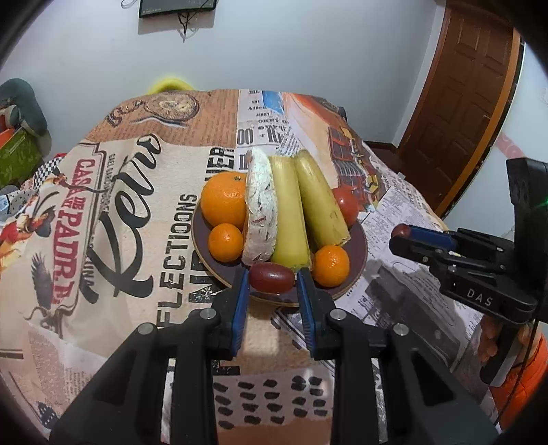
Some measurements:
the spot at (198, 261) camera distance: 192mm.
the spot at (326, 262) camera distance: 172mm.
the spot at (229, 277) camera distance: 169mm.
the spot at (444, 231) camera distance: 157mm.
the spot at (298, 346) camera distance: 153mm.
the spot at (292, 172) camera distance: 188mm.
